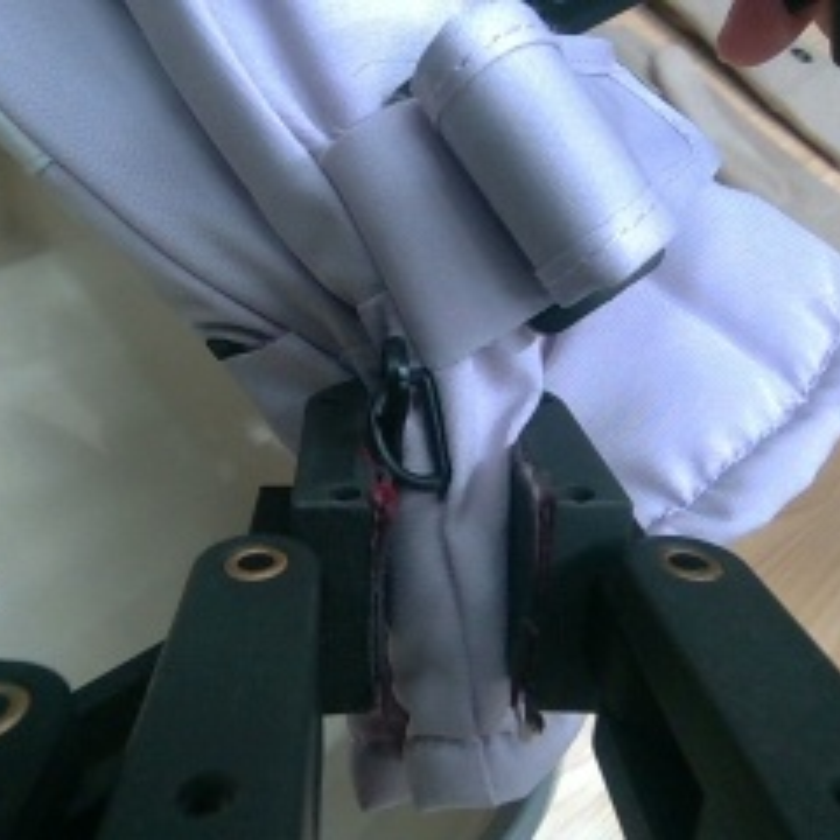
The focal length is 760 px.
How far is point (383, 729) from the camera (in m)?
0.104
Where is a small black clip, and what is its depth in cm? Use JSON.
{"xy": [404, 376], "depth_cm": 9.1}
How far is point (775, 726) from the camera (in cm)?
5.3
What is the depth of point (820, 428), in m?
0.137
